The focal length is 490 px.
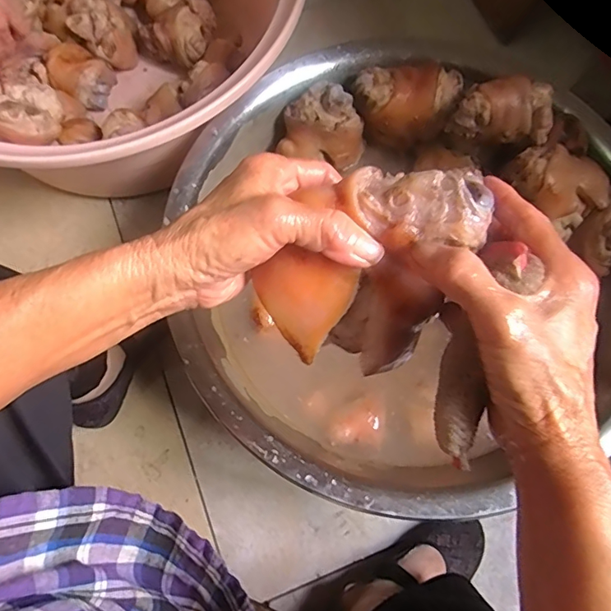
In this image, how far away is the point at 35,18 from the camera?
0.736 m

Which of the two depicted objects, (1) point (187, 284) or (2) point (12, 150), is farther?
(2) point (12, 150)

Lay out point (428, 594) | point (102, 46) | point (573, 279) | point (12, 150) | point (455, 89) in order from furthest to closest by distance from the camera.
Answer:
point (102, 46), point (455, 89), point (12, 150), point (428, 594), point (573, 279)

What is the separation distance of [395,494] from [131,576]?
230mm

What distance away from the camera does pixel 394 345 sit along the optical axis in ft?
0.874

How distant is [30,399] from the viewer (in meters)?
0.325

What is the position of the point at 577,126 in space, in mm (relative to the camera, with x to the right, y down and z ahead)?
(300, -198, 541)

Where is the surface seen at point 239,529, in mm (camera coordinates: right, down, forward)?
(-78, 267, 583)

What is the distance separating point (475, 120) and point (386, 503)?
1.341ft

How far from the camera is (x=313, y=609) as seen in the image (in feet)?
1.806

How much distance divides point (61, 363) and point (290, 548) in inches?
17.44

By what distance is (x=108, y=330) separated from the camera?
9.24 inches

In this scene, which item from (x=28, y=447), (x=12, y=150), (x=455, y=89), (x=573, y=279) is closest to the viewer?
(x=573, y=279)

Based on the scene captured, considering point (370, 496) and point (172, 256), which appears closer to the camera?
point (172, 256)

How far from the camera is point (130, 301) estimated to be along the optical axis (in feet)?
0.749

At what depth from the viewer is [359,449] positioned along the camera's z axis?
534 mm

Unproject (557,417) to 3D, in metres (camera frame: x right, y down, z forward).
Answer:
(0.098, 0.044, 0.191)

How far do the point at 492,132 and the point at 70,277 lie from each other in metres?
0.480

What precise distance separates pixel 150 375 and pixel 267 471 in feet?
0.627

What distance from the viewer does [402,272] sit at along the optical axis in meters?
0.239

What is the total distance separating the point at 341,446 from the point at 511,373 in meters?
0.361

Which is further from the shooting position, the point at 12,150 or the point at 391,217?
the point at 12,150

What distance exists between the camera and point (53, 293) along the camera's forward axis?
21.6 cm
